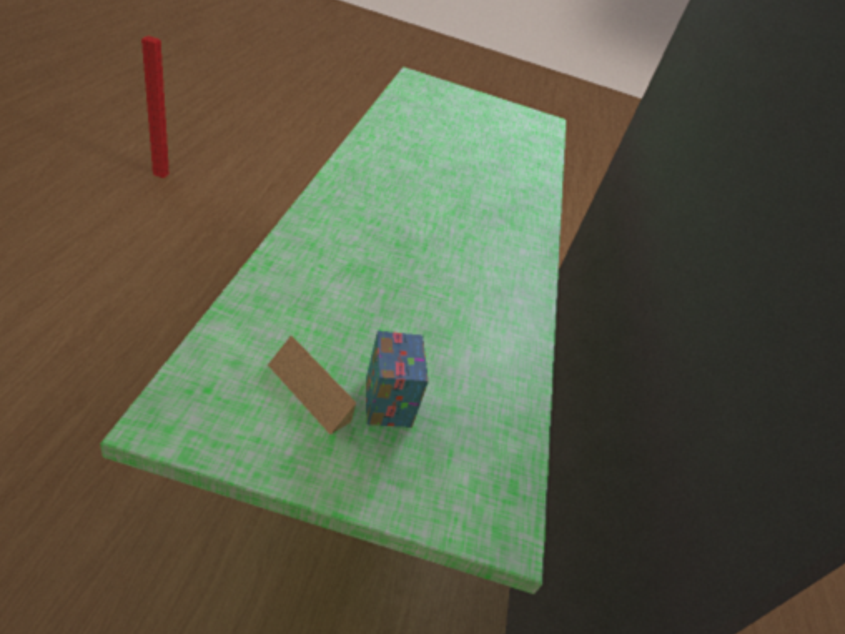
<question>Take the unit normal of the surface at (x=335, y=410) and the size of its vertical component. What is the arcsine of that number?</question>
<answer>40°</answer>
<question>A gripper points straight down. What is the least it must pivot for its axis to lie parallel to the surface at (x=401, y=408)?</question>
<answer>0°</answer>
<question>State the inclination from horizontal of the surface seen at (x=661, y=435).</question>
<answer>90°</answer>
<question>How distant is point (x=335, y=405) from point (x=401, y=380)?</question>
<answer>0.098 m</answer>
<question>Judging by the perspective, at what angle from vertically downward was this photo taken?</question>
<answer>49°</answer>
